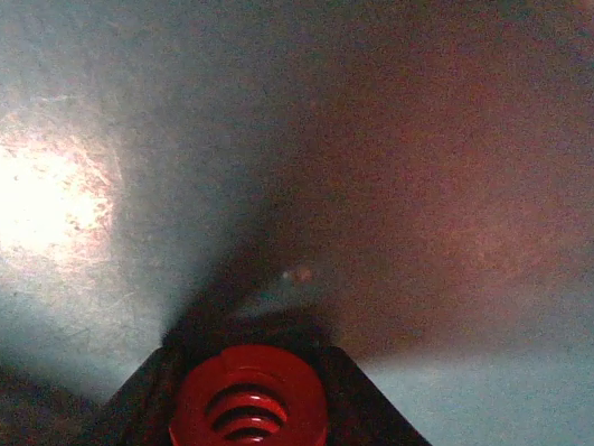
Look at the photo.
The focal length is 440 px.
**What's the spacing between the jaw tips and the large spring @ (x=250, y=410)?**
0.4 in

